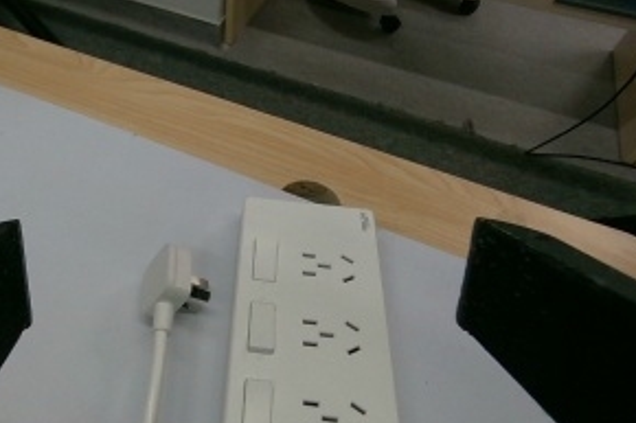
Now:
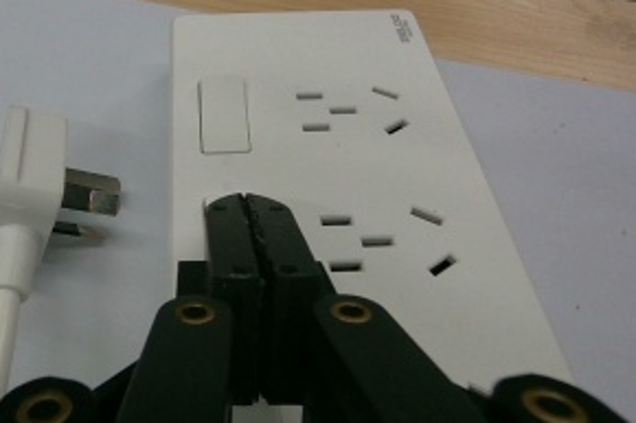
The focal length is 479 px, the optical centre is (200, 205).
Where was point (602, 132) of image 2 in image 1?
hidden
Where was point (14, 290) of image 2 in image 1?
[166, 331]
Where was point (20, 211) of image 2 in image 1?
[172, 297]
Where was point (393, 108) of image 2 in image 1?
[349, 268]
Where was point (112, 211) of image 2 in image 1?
[206, 299]
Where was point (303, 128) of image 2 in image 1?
[303, 272]
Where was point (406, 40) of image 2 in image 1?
[365, 229]
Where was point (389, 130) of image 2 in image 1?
[344, 280]
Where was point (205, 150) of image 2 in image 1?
[253, 277]
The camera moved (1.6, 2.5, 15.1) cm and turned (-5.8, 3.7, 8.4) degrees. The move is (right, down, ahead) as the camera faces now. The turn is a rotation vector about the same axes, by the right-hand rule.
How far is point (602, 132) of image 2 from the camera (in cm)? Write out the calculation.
Same point in image 1: hidden, so can't triangulate
Depth ≈ 16.6 cm
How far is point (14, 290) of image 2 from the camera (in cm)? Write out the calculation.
Same point in image 1: (166, 331)
Lens distortion: small
Without the rotation = (166, 331) rotated by (5.8, -3.7, -8.4) degrees = (151, 287)
Shift in x = 151 − 14 = 137 px
Pixels from centre = 151 − 200 = -49 px
Depth = (focal length × move right − pixels from centre × move ahead) / shift = (479 × 1.6 − (-49) × 15.1) / 137 = (766.4 − (-739.9)) / 137 = 1506.3 / 137 = 11.0 cm
